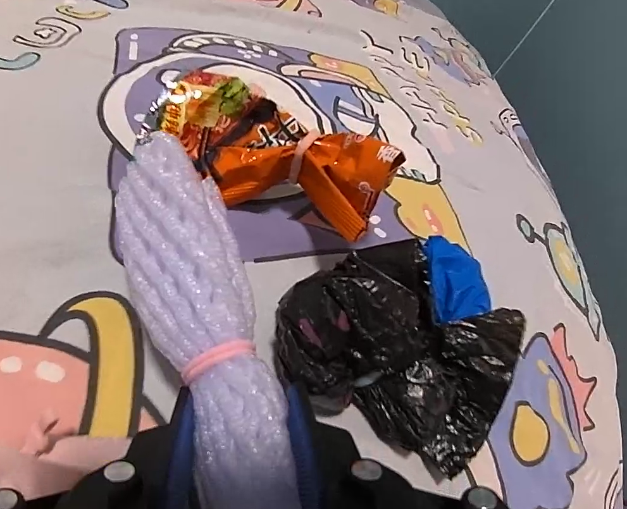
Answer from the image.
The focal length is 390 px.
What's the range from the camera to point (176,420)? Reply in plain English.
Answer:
The range from the camera to point (176,420) is 3.4 in.
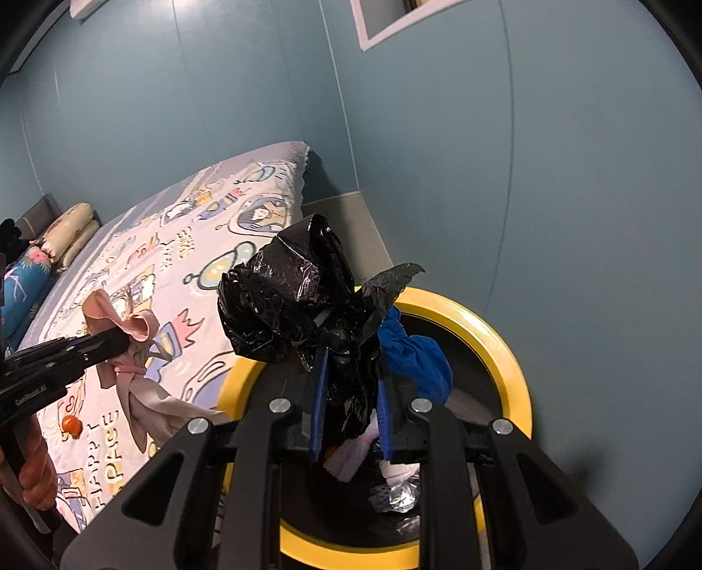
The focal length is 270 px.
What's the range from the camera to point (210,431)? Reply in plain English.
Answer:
The range from the camera to point (210,431) is 2.5 in.
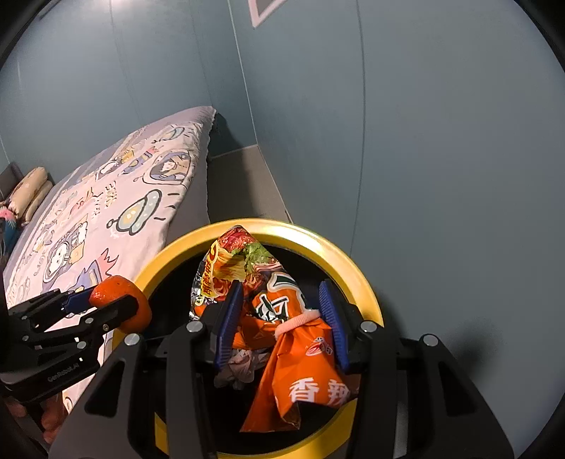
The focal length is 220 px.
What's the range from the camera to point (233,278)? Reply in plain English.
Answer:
The range from the camera to point (233,278) is 4.9 in.
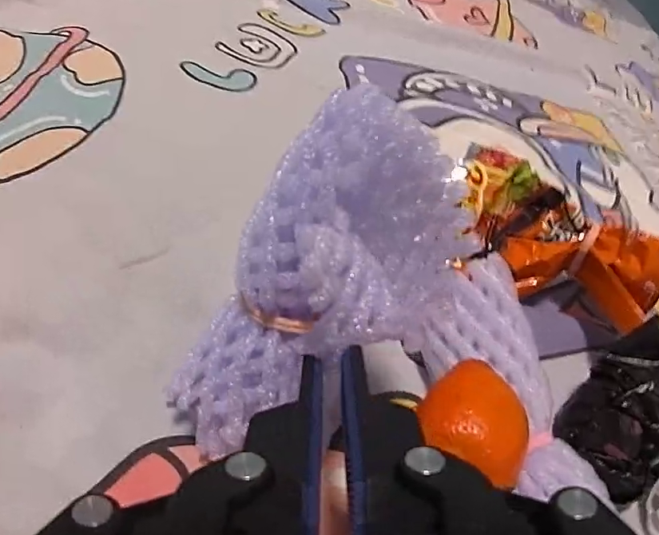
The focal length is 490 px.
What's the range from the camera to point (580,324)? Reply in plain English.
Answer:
The range from the camera to point (580,324) is 9.3 in.
